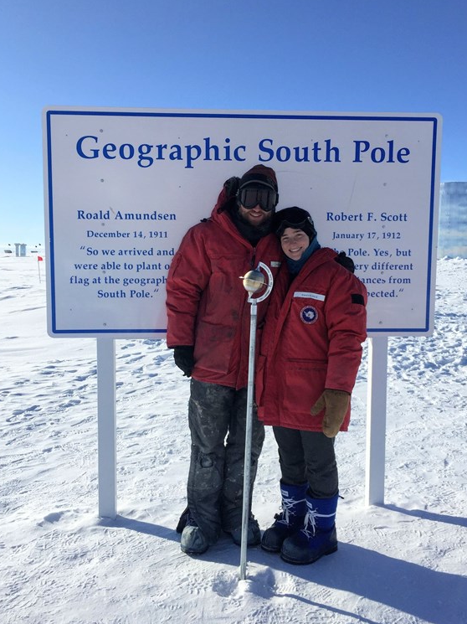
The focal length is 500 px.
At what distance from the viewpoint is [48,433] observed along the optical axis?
4.15 meters

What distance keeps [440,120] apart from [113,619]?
115 inches

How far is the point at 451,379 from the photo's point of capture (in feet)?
18.0

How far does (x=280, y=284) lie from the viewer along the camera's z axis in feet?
7.82

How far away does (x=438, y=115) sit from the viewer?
2.77 m

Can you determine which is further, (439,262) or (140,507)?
(439,262)

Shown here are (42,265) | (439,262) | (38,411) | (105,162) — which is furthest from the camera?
(42,265)

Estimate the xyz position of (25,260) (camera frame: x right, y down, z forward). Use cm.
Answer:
(-1269, -316, 3105)

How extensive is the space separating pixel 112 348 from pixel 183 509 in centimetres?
104

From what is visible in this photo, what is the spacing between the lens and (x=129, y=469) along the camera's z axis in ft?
11.5

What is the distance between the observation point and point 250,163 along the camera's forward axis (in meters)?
2.78

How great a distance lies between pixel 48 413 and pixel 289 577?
306 centimetres

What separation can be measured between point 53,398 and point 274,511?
9.72ft

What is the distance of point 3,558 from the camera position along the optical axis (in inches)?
95.5

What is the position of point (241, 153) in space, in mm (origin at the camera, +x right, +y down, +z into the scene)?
(44, -869, 2768)

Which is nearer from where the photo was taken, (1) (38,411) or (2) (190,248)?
(2) (190,248)

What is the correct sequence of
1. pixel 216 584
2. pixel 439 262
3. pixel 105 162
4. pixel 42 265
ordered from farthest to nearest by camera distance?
pixel 42 265 → pixel 439 262 → pixel 105 162 → pixel 216 584

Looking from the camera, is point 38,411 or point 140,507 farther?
point 38,411

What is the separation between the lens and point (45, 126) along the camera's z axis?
2.70m

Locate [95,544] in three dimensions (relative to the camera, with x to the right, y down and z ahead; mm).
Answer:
(-695, 1176, 2542)

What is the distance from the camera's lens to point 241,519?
2.63 metres

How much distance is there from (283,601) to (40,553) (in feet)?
3.98

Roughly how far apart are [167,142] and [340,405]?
65.6 inches
